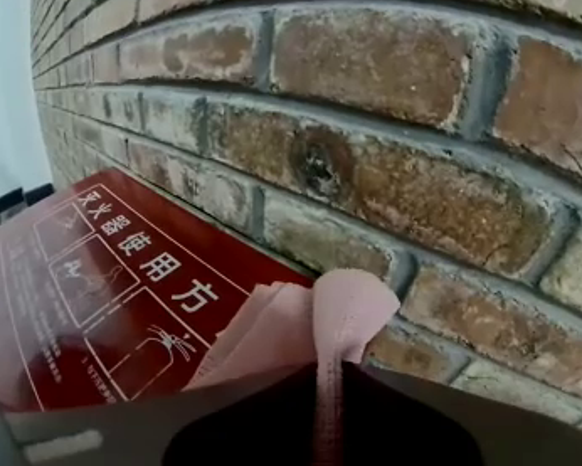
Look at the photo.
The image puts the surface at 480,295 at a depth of 11cm.
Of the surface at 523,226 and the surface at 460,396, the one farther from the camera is the surface at 523,226.
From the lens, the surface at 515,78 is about 7cm away.
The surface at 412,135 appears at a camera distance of 11cm.
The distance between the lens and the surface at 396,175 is 12cm.
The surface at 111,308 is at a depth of 14cm.
